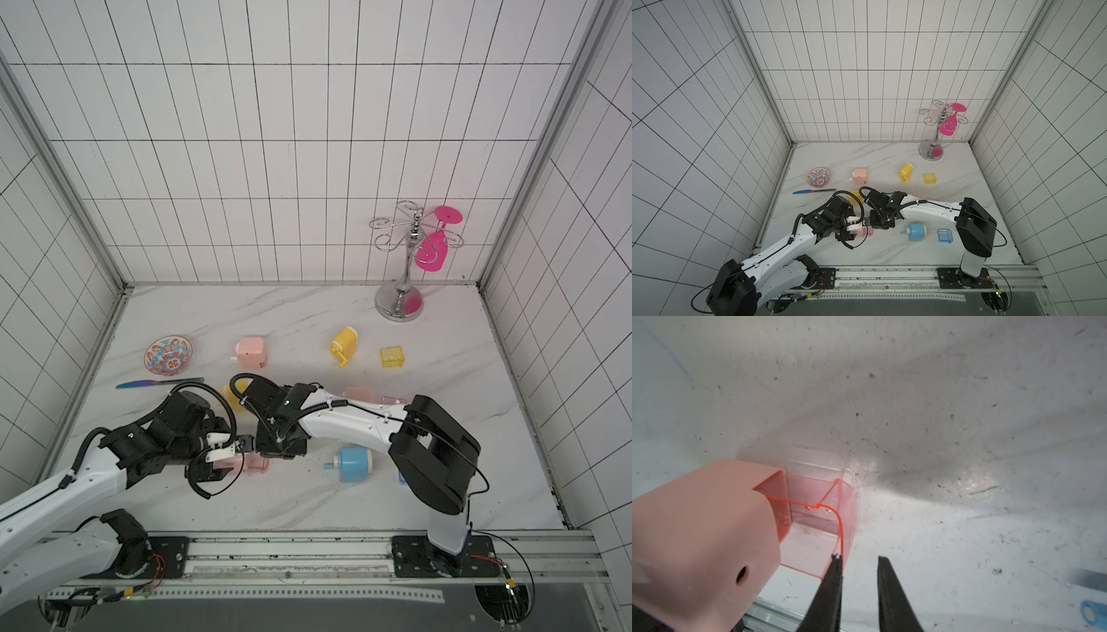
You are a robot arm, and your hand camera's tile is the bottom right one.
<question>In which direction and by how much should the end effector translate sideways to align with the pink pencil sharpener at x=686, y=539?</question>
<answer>7.4 centimeters to the left</answer>
